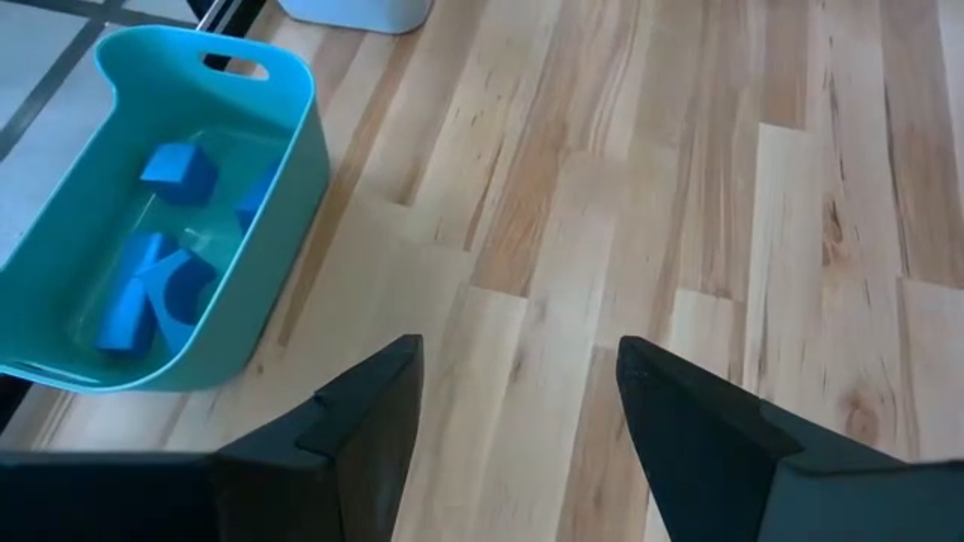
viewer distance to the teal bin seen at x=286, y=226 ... 11 inches
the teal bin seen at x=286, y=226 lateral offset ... left 5 inches
